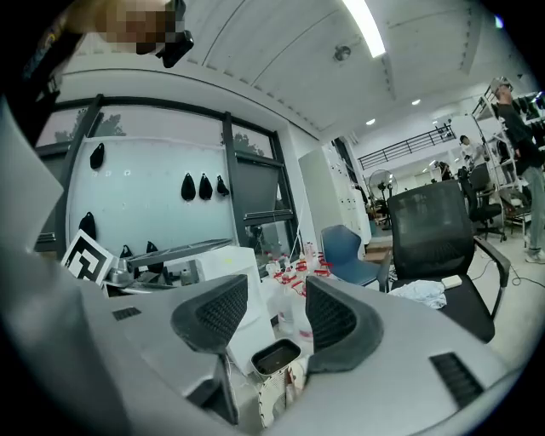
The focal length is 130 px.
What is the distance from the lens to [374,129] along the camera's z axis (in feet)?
16.046

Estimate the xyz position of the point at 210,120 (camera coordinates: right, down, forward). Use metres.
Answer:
(-0.842, -1.252, 1.424)

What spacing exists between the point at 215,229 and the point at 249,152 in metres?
1.232

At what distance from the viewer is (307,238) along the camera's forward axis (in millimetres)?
1766

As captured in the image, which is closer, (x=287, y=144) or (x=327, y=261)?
(x=327, y=261)

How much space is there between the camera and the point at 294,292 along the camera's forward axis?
2.618ft

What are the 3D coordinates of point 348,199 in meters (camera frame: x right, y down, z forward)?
(1.064, -0.192, 1.670)

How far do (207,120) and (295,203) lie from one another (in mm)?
1707

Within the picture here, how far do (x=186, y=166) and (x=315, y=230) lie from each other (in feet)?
5.603

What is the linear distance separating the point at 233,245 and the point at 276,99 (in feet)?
7.473

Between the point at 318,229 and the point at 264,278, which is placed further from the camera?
the point at 318,229

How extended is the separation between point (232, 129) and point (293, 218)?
1615mm

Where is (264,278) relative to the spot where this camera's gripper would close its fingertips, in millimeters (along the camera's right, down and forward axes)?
(-94, 690, 1281)

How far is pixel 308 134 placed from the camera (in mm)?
2444

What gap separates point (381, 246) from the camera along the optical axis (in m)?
1.786

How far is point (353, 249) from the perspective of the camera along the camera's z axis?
3.668ft

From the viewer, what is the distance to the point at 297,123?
6.967 feet

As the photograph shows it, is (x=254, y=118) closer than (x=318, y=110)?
Yes

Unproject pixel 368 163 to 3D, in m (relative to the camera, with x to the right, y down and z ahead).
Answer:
(5.002, -2.599, 5.671)

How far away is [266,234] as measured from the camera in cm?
175.6

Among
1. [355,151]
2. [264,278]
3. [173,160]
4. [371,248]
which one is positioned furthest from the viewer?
[355,151]

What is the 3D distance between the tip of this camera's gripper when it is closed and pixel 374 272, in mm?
1107

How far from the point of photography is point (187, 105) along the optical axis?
3.797ft

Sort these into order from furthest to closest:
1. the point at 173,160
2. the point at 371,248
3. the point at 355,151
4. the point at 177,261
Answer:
the point at 355,151, the point at 371,248, the point at 173,160, the point at 177,261

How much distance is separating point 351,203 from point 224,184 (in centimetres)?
172.4

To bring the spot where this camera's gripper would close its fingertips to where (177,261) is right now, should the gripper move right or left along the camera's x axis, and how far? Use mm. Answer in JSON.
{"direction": "left", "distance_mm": 830}

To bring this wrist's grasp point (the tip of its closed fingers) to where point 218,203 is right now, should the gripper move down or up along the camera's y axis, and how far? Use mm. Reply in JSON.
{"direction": "up", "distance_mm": 160}
